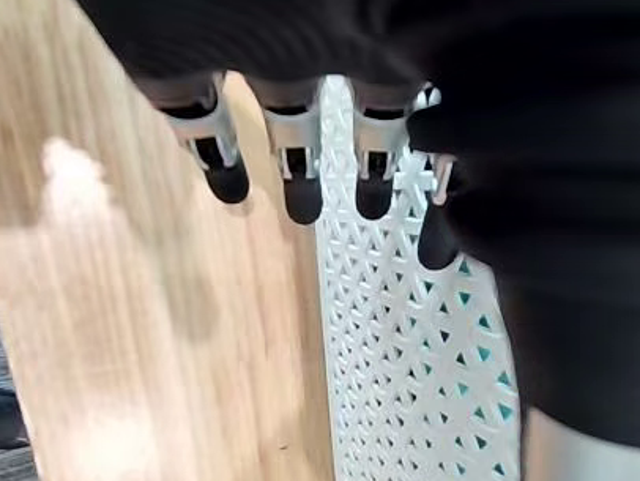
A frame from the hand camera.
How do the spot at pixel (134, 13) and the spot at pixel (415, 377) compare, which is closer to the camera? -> spot at pixel (134, 13)
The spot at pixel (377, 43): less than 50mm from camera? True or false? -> false
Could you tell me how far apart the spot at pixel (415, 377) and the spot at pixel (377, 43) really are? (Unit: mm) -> 147
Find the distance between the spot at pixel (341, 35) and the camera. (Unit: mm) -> 76
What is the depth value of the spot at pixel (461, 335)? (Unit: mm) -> 166
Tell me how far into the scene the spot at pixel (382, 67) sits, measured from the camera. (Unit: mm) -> 88
